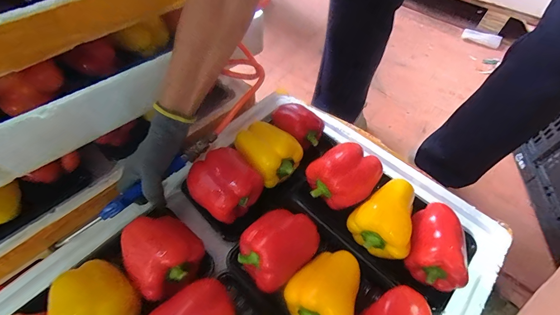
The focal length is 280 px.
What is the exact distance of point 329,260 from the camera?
345mm

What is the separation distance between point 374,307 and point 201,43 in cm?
37.0

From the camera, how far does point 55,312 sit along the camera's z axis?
0.961 ft

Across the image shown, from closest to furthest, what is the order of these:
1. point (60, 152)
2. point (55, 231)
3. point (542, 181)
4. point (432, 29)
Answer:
point (60, 152), point (55, 231), point (542, 181), point (432, 29)

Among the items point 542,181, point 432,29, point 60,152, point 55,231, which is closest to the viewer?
point 60,152

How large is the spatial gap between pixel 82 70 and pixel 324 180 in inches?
14.55

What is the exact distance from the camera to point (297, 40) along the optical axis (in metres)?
1.067

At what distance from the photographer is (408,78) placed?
97.3cm

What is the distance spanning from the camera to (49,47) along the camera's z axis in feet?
0.975

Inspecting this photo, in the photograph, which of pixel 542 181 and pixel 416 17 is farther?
pixel 416 17

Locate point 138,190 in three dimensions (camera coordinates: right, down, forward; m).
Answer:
(-0.188, 0.044, 0.372)

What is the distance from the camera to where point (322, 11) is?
1289 millimetres

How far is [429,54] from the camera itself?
1.027 metres

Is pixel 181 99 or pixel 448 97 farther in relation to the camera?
pixel 448 97

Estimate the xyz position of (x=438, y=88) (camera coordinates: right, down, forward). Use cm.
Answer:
(53.7, -23.1, 94.7)

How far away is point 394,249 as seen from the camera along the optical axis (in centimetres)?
35.5

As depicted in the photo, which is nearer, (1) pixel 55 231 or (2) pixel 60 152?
(2) pixel 60 152

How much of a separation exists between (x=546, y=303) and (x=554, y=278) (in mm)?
22

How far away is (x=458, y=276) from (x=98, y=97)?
493 millimetres

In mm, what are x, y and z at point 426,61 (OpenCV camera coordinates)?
(529, -346, 1014)

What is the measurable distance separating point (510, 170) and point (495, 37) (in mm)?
613

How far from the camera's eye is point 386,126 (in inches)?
33.06

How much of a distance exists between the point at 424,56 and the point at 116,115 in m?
1.037
